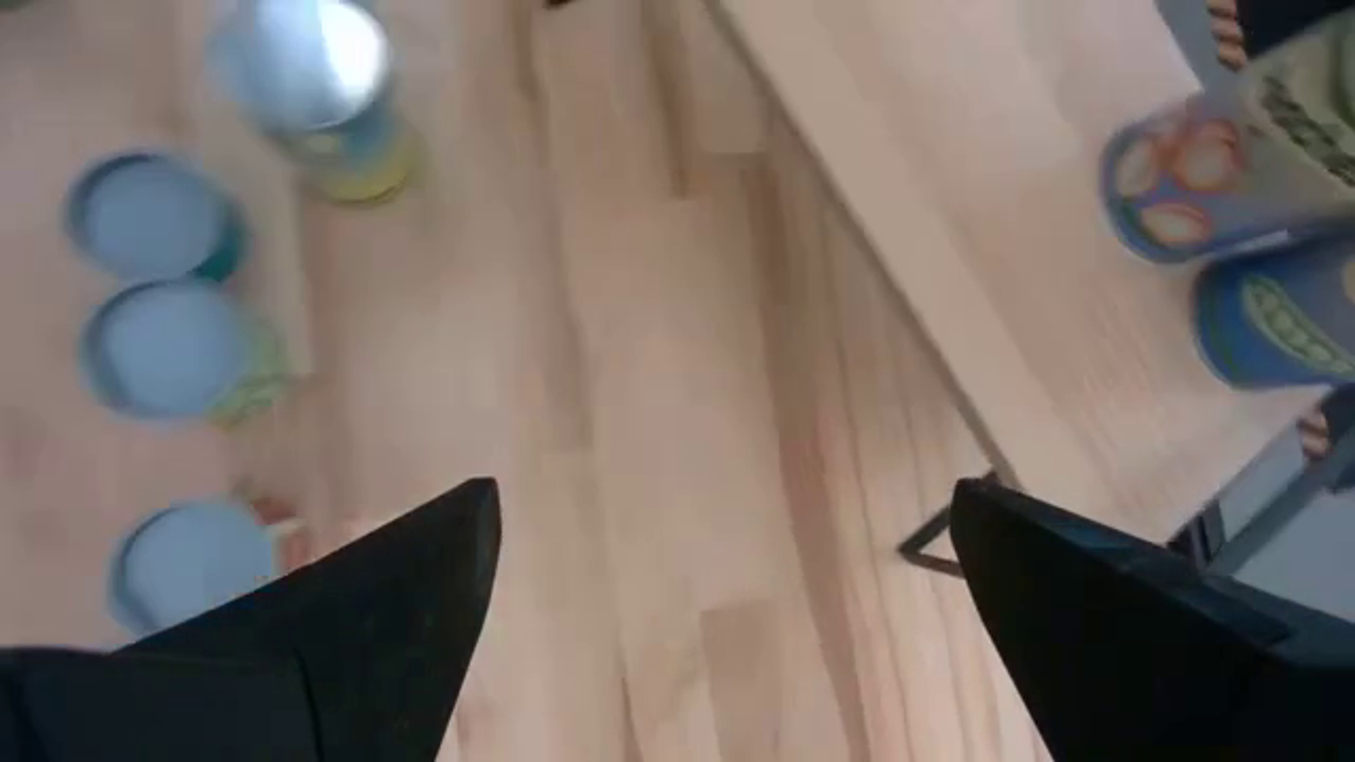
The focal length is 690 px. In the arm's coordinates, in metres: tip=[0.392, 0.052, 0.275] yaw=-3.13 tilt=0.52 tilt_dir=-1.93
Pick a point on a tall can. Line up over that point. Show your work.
Tall can: pixel (299, 56)
Spot straight below the gripper: (583, 482)
Offset right in the picture ≈ -0.127 m
Offset up in the picture ≈ 0.173 m
Picture right, in the arm's axes = (cos(yaw), sin(yaw)) = (cos(-3.13), sin(-3.13)) = (-1.000, -0.012)
Picture up, in the arm's axes = (-sin(yaw), cos(yaw)) = (0.012, -1.000)
Move = offset right * picture right + offset up * picture up = -0.127 * (-1.000, -0.012) + 0.173 * (0.012, -1.000) = (0.129, -0.171) m
New position = tip + move = (0.392, 0.052) + (0.129, -0.171) = (0.521, -0.119) m
Length of the move = sqrt(0.129^2 + (-0.171)^2) = 0.214 m
Lined up to begin with (within 0.02 m)? 0.214 >= 0.02, so no
